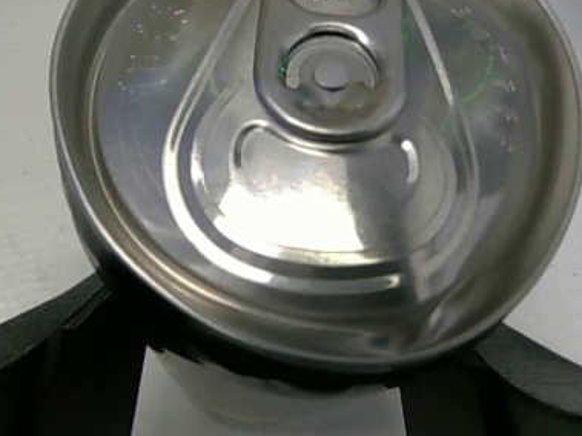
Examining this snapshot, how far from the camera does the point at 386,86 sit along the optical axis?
3.22 inches

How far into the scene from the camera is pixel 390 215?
0.257ft

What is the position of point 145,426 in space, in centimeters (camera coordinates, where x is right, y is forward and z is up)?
(-4.3, 18.1, -6.2)

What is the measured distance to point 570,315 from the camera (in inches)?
8.96

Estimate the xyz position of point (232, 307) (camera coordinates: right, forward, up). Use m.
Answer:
(-0.007, 0.075, -0.011)

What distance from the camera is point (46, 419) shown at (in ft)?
0.281

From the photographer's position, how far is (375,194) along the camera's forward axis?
0.079m

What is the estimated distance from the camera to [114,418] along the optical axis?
11.7 centimetres

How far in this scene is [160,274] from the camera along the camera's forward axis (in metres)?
0.076

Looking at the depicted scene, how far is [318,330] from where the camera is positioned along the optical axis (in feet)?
0.244

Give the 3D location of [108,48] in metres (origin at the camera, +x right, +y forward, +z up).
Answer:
(-0.027, 0.088, 0.025)

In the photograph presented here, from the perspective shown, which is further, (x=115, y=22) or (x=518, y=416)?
(x=115, y=22)

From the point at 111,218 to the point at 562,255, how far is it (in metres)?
0.207

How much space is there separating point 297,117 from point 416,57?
0.075ft

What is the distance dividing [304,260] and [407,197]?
16 millimetres

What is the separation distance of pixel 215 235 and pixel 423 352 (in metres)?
0.030

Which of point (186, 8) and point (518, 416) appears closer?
point (518, 416)

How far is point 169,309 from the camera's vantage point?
0.076 meters
